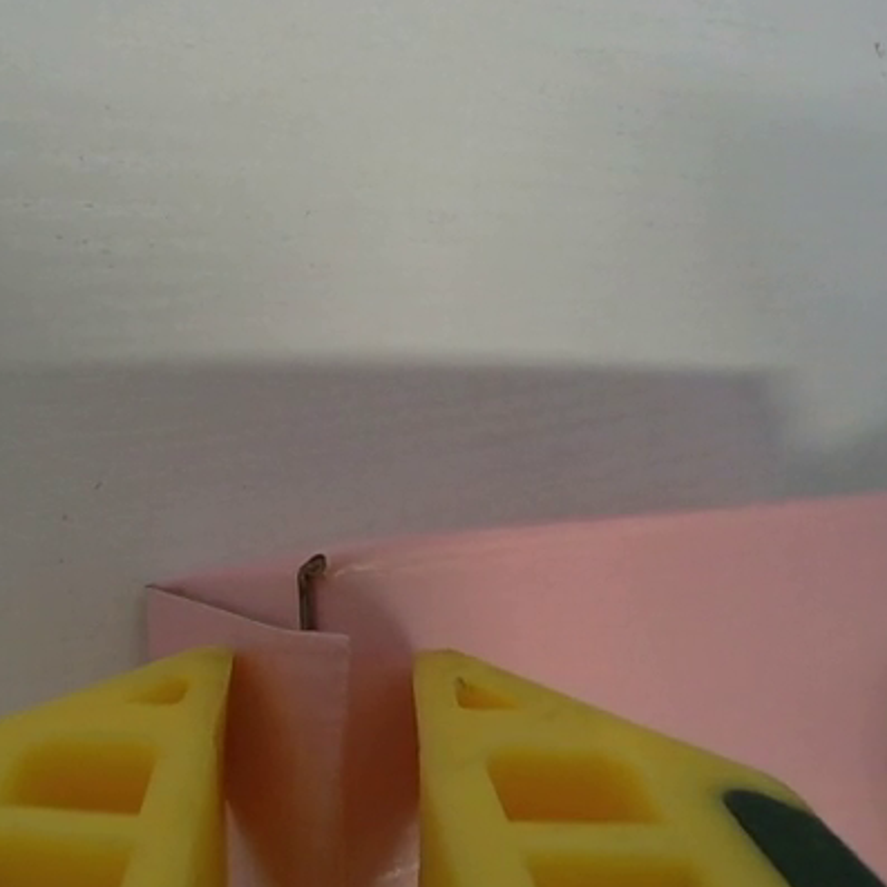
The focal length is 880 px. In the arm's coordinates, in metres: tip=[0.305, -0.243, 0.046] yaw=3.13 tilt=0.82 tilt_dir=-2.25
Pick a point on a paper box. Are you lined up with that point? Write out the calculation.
Paper box: at (657, 606)
Spot straight below the gripper: (333, 695)
Error right in the picture: about 0.044 m
Error up in the picture: about 0.008 m
Picture right, in the arm's axes = (cos(yaw), sin(yaw)) = (cos(3.13), sin(3.13)) = (-1.000, 0.012)
Picture up, in the arm's axes = (-sin(yaw), cos(yaw)) = (-0.012, -1.000)
Move = error right * picture right + error up * picture up = 0.044 * (-1.000, 0.012) + 0.008 * (-0.012, -1.000) = (-0.044, -0.007) m
New position = tip + move = (0.305, -0.243) + (-0.044, -0.007) = (0.261, -0.250) m
Length of the move = sqrt((-0.044)^2 + (-0.007)^2) = 0.045 m
Lined up (within 0.02 m)? 0.045 >= 0.02, so no
